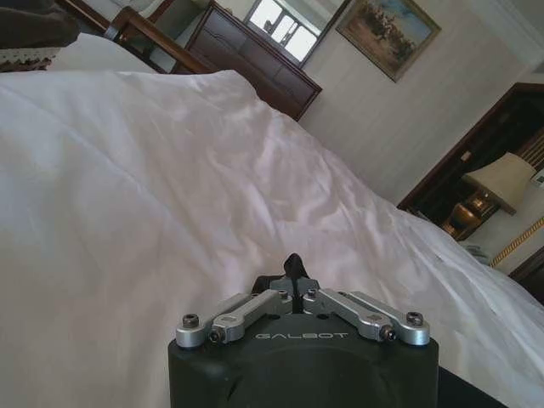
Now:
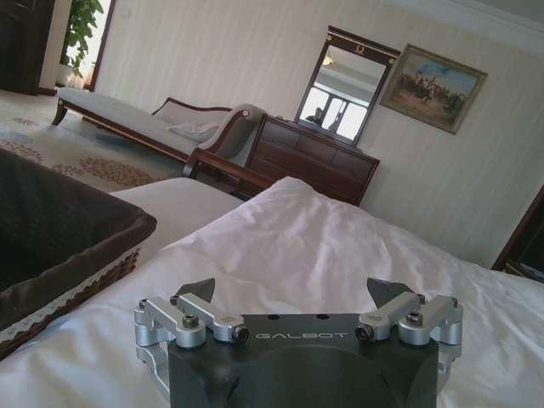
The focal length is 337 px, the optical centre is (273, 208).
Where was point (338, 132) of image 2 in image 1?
[287, 48]
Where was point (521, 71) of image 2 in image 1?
[468, 36]
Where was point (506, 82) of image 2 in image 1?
[453, 42]
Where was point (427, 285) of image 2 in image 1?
[359, 201]
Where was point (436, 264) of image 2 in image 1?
[363, 190]
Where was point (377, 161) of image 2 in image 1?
[319, 89]
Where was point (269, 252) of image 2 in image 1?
[217, 121]
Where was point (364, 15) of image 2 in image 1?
out of view
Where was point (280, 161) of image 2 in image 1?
[219, 63]
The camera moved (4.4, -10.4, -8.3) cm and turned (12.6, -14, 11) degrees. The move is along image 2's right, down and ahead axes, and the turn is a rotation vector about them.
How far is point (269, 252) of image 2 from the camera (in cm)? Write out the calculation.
Match in image 1: (217, 121)
Lens distortion: small
Corrected for the turn = (217, 121) rotated by (-12.6, 14, -11) degrees = (292, 201)
Disparity in y = 201 - 252 = -51 px
Pixels from centre = 201 - 208 = -7 px
Depth = (focal length * move down - pixels from centre * move ahead) / disparity = (337 * (-10.4) - (-7) * (-8.3)) / (-51) = (-3504.8 - 58.1) / (-51) = -3562.9 / (-51) = 69.9 cm
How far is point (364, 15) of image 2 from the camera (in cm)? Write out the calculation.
Match in image 1: out of view, so can't triangulate
Depth ~ 322.7 cm
